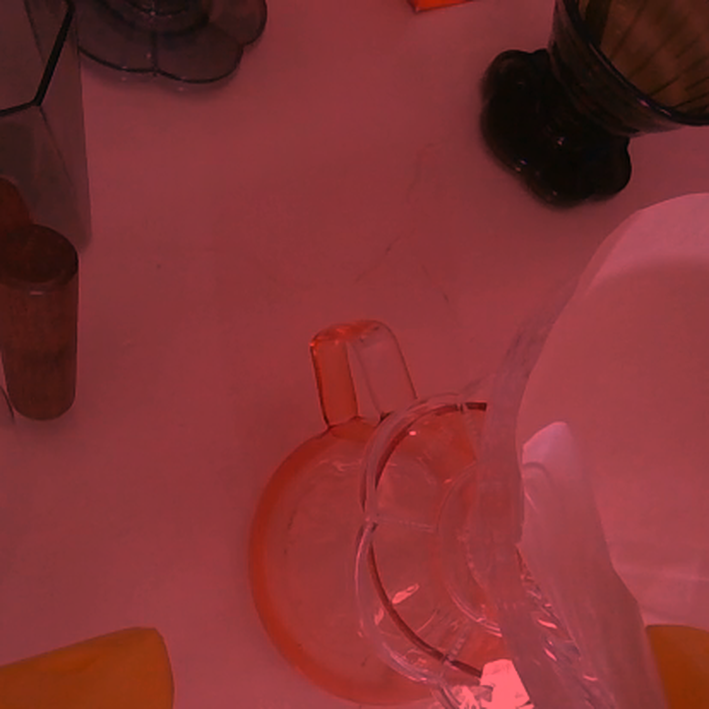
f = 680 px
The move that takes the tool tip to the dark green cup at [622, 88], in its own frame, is 94 mm right, 72 mm up and 244 mm forward.
